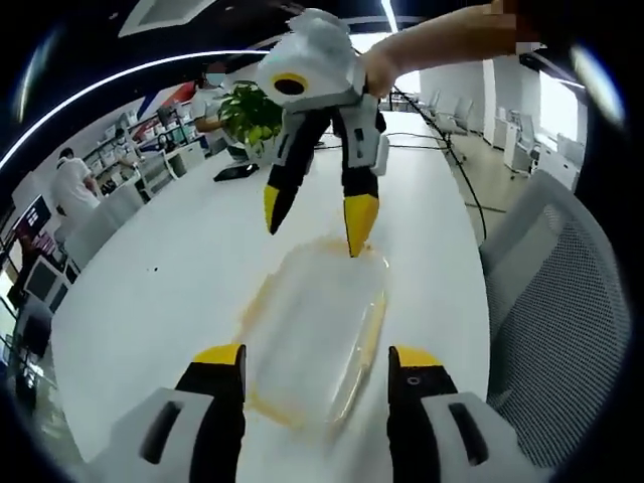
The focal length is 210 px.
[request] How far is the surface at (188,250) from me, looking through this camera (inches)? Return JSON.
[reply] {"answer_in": 15.4}
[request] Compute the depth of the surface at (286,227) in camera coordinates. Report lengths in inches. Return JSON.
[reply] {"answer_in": 15.3}
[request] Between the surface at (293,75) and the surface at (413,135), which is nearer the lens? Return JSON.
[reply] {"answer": "surface at (293,75)"}
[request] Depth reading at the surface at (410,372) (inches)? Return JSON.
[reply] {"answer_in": 2.9}
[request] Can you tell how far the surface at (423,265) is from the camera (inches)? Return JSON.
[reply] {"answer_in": 10.9}
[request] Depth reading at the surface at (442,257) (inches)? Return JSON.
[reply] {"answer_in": 11.0}
